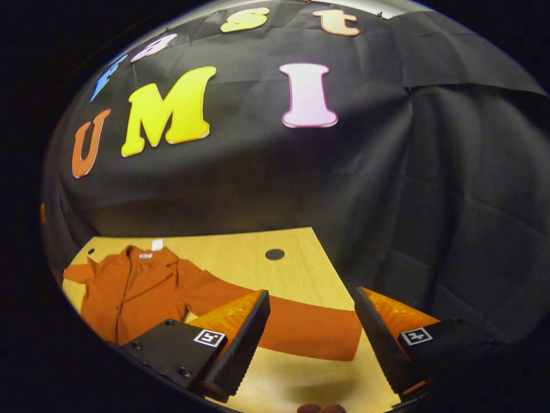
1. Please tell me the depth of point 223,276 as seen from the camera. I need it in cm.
42.6 cm
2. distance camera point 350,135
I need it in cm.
56.4 cm
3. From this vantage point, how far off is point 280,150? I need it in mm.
566 mm
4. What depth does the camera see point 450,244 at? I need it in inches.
15.8 in
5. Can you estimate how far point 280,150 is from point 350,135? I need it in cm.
25.5 cm
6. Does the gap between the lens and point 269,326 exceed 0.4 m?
no
